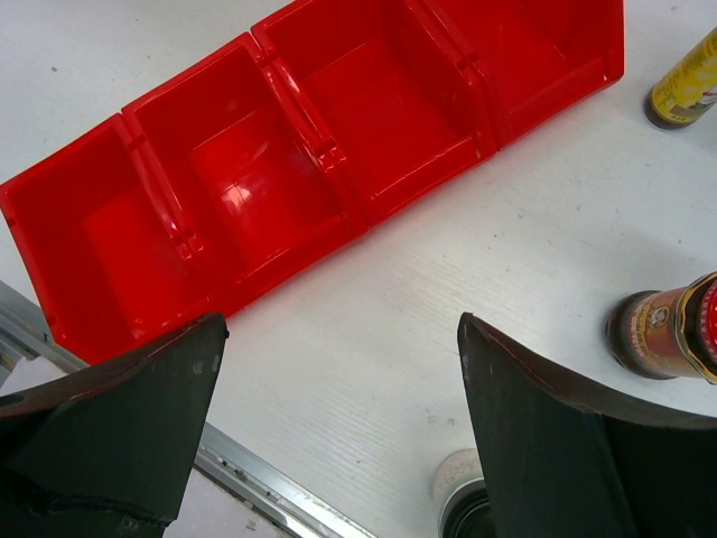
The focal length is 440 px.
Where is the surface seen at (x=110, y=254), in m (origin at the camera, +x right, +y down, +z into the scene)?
(-0.231, -0.019, 0.405)

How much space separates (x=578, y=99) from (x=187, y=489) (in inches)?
17.87

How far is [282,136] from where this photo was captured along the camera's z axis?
16.00 inches

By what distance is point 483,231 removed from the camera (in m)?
0.373

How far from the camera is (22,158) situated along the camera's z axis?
441mm

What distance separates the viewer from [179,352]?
11.3 centimetres

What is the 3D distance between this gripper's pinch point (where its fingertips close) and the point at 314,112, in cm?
22.4

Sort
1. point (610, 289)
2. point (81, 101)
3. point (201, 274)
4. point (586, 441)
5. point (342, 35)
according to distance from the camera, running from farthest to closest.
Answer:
1. point (81, 101)
2. point (342, 35)
3. point (610, 289)
4. point (201, 274)
5. point (586, 441)

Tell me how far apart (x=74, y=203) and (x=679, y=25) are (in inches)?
21.89

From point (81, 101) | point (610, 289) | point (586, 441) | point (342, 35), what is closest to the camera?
point (586, 441)

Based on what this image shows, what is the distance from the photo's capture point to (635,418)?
6.5 cm

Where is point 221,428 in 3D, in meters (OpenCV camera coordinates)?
(-0.117, 0.130, 0.371)

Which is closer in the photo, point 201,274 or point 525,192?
point 201,274

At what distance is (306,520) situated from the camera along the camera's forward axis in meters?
0.352

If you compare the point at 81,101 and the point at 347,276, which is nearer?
the point at 347,276

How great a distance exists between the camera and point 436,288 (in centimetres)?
37.0

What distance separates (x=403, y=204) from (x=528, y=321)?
0.138 m

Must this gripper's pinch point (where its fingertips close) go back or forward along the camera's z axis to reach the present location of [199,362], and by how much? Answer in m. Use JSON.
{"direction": "back", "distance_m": 0.023}

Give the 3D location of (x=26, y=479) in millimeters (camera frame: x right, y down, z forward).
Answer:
(-47, 29, 62)

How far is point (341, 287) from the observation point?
0.380 metres

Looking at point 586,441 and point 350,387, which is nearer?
point 586,441

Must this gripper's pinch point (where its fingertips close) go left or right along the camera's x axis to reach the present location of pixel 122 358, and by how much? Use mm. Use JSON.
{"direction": "left", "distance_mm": 49}

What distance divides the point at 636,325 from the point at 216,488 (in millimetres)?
344

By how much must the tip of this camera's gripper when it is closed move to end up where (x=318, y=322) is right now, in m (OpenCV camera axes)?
(-0.028, 0.023, 0.227)

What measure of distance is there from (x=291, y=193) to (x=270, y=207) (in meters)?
0.023

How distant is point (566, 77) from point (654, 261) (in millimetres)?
163

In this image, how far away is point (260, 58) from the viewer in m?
0.336
